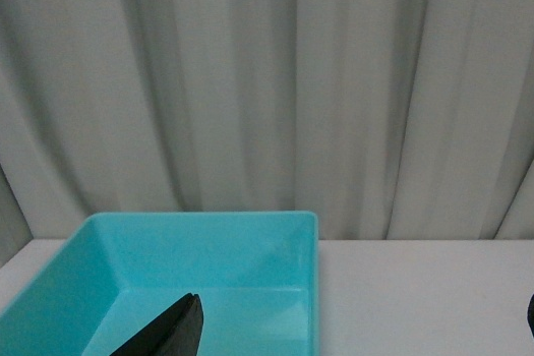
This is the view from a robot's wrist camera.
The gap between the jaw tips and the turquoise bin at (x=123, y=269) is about 16.9 in.
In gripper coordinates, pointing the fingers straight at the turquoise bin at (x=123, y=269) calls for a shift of 9.2 in left and 8.5 in down.
